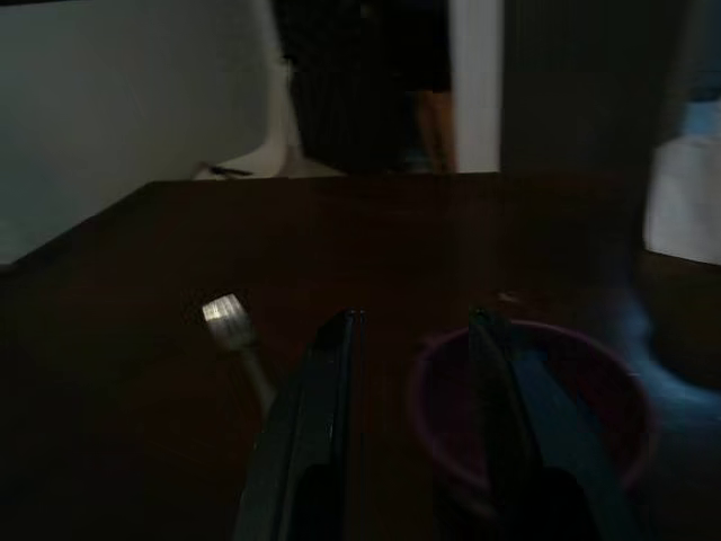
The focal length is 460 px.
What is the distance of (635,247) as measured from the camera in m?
0.37

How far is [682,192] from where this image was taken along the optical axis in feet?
1.16

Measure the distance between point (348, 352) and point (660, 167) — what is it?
0.40 m

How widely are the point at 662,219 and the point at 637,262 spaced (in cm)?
4.3

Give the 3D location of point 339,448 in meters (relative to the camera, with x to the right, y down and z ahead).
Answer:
(-0.003, 0.027, 0.068)

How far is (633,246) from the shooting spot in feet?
1.21

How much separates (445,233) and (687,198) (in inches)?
7.51

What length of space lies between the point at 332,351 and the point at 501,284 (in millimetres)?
285

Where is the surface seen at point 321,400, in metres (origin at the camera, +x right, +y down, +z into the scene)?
(-0.006, 0.022, 0.075)

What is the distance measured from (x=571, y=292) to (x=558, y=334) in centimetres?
12.8

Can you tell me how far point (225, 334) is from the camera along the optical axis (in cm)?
31.3

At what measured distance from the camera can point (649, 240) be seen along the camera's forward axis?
1.213 feet

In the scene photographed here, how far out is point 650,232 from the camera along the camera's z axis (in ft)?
1.20

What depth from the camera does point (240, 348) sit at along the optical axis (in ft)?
1.04

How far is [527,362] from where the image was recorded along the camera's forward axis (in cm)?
7.8

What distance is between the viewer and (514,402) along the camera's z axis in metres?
0.08

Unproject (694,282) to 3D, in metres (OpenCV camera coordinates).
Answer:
(0.235, 0.012, 0.320)
